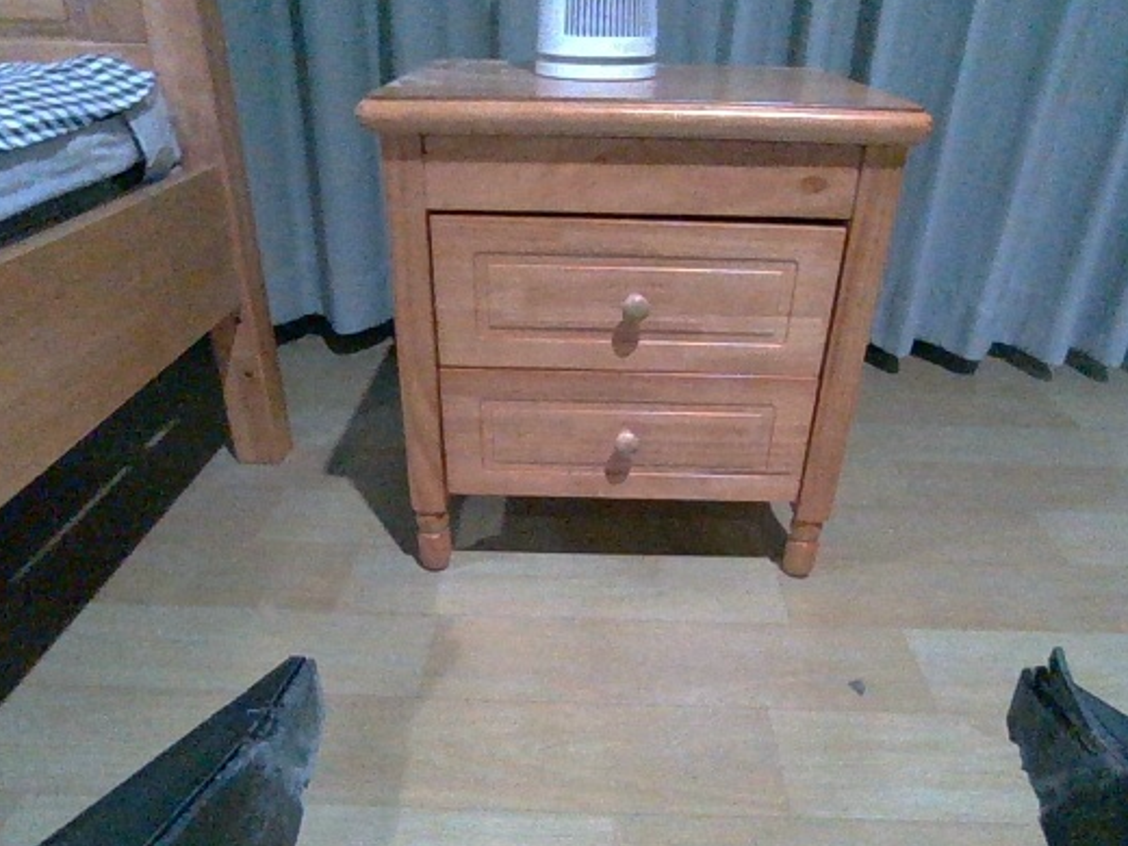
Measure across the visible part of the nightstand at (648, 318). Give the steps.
Actual span ≈ 43.8 cm
Endpoints: (396, 314), (869, 323)
Span in pixels = √((869 - 396)² + (323 - 314)²) = 473 px
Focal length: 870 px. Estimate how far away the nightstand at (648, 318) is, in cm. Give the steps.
Depth = focal length × actual span / span in pixels = 870 × 43.8 / 473 = 80.6 cm
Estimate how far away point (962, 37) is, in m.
1.132
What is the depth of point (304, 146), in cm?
121.9
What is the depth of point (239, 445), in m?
1.132
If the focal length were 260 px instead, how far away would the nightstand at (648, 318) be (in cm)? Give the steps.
Depth = focal length × actual span / span in pixels = 260 × 43.8 / 473 = 24.1 cm
